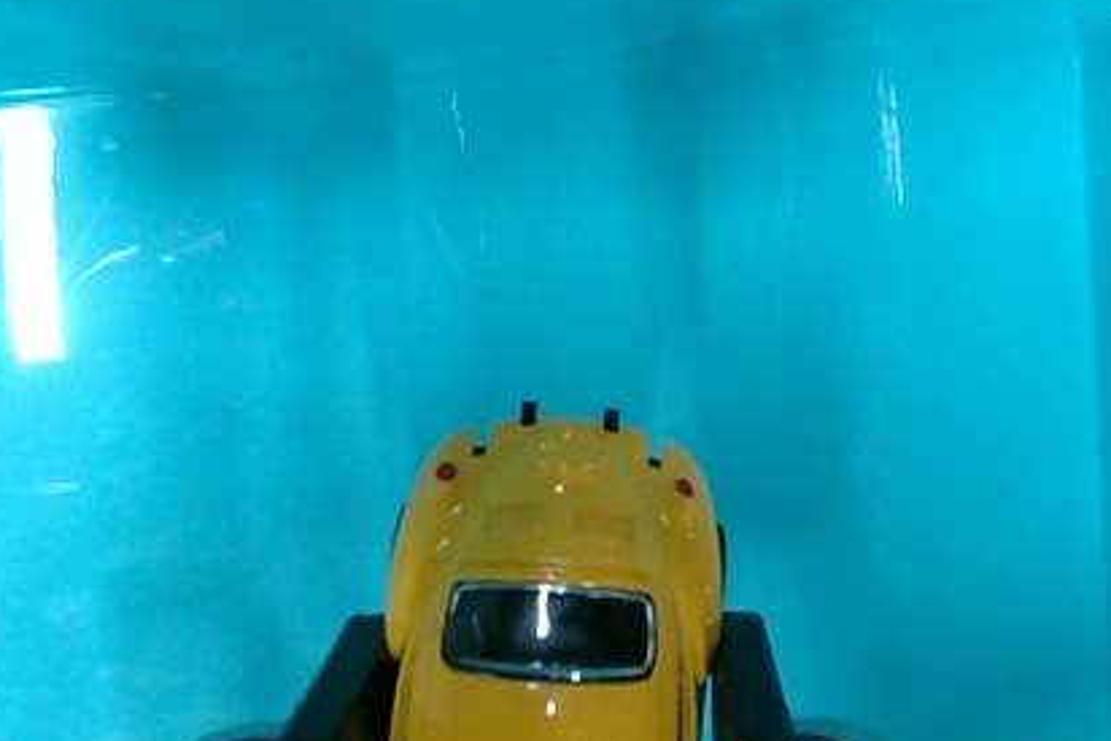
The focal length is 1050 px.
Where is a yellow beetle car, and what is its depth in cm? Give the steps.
Position in the image: (559, 556)
Edge pixels: (395, 656), (713, 656)
Size in the image = 713 − 395 = 318 px
Real size ≈ 4.0 cm
Depth = focal length × real size / size in the image = 1050 × 4.0 / 318 = 13.2 cm
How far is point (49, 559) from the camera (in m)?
0.18
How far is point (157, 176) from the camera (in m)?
0.18
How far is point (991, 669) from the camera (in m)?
0.24
